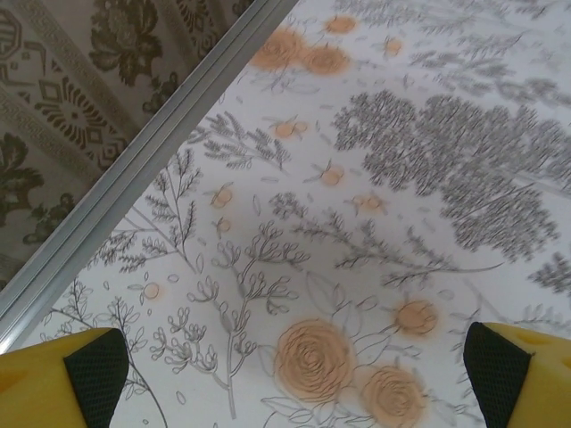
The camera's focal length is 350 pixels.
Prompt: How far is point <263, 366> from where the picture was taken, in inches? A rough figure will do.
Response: Estimated at 7 inches.

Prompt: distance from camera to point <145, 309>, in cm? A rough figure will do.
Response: 19 centimetres from the camera.

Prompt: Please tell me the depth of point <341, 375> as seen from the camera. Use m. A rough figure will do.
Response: I'd estimate 0.17 metres.

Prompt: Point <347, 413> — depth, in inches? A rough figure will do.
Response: It's 6 inches away.

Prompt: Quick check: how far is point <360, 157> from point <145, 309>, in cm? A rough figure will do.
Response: Just about 16 centimetres.

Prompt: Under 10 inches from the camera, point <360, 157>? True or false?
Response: True

